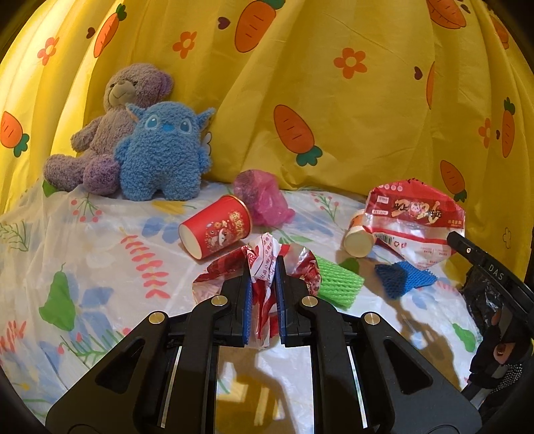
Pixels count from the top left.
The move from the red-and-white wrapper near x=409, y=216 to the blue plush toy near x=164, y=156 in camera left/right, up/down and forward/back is 374 mm left, 106 mm up and 101 mm forward.
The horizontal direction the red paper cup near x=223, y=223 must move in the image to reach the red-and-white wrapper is right.
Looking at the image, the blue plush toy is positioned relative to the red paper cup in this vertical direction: up.
